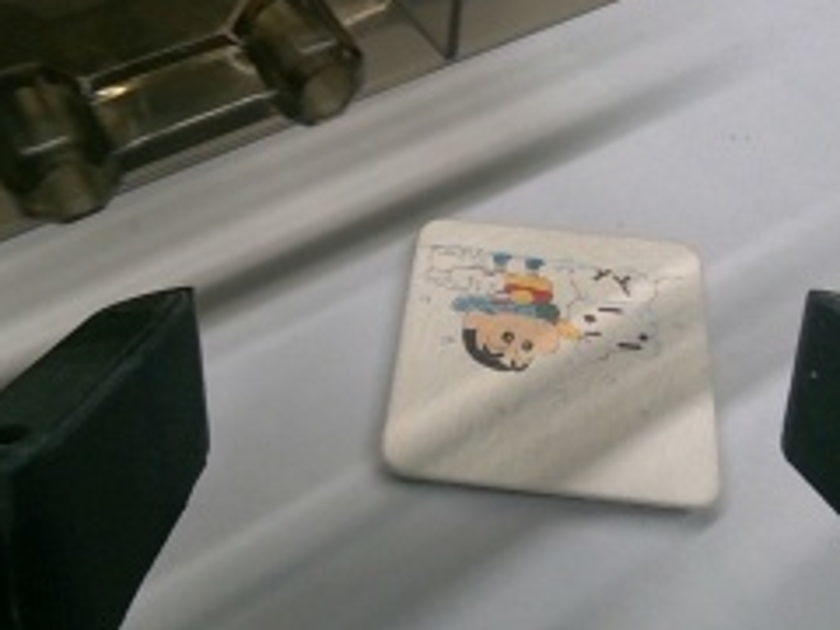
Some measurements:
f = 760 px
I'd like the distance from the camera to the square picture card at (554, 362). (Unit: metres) Somewhere near 0.140 m.
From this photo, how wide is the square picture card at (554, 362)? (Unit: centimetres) 5.8 cm, roughly.
